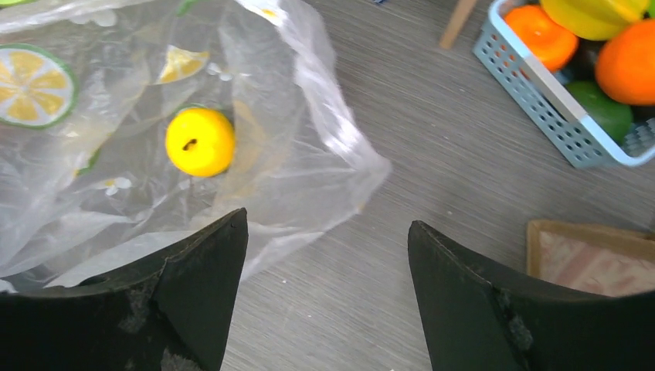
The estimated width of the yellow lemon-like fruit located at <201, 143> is 7 centimetres.
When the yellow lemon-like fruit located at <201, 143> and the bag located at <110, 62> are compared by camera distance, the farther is the yellow lemon-like fruit.
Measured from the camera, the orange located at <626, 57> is 30 centimetres away.
